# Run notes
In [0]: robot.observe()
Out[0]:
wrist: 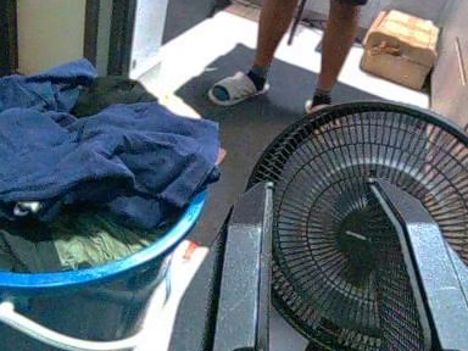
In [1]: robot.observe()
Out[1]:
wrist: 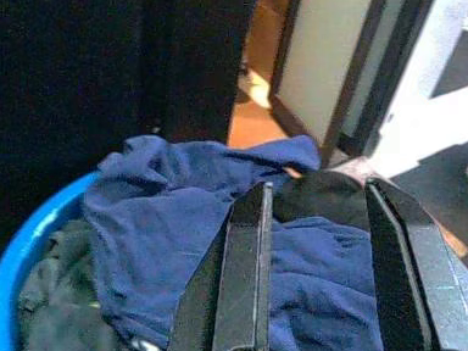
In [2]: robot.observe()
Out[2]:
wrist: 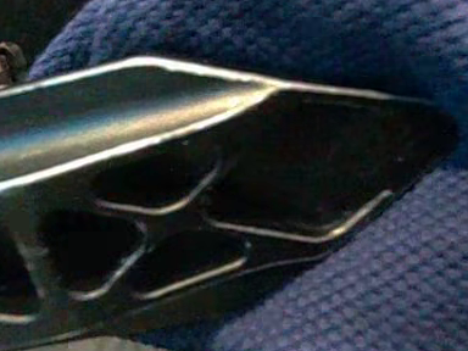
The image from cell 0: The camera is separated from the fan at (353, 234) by 23 inches.
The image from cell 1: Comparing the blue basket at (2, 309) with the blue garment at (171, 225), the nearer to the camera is the blue basket.
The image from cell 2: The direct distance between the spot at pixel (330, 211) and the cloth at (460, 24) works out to 1 inch.
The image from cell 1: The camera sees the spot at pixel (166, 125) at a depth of 21 inches.
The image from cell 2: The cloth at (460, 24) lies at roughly 2 inches from the camera.
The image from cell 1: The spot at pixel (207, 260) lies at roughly 3 inches from the camera.
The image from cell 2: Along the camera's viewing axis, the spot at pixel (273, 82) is 2 inches out.
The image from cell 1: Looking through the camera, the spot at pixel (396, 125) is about 53 inches away.
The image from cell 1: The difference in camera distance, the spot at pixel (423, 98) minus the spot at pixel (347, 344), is 39 inches.
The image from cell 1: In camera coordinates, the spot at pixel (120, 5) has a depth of 15 inches.
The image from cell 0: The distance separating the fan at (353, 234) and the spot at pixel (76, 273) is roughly 13 inches.
